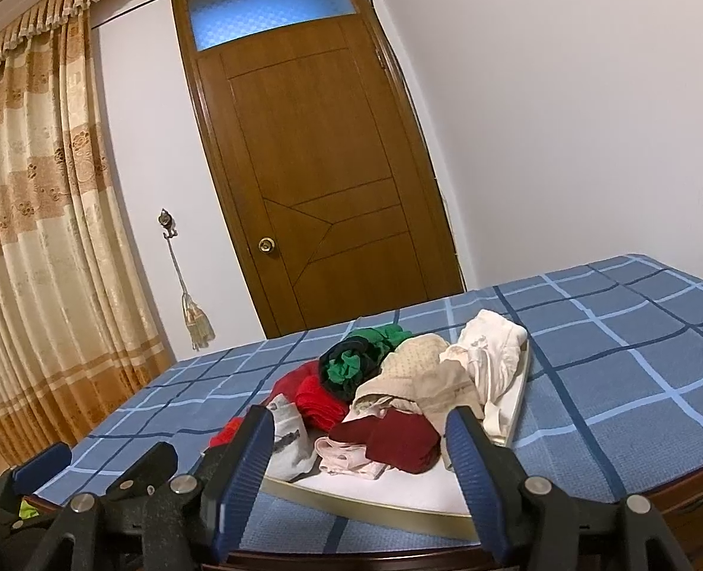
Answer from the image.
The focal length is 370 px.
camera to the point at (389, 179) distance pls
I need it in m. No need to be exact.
1.5
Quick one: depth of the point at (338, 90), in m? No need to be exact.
1.4
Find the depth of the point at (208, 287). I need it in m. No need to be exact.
1.5
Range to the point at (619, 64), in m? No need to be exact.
0.5
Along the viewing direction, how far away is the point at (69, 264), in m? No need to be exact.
1.2
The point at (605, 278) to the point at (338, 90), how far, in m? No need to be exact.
1.3
